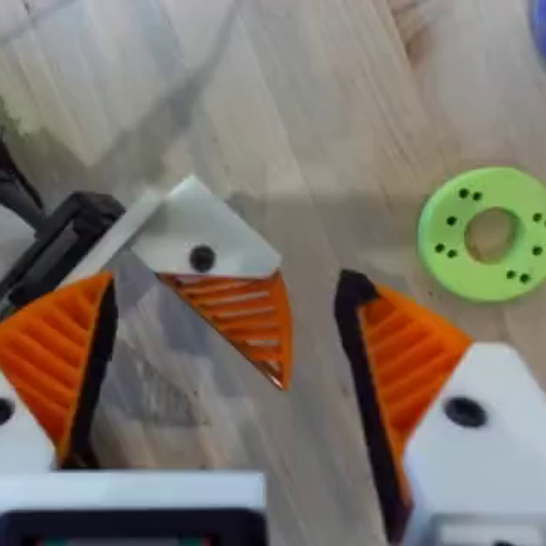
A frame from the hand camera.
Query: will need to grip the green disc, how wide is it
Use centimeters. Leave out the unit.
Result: 8.5
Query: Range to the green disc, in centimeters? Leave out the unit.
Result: 37.5
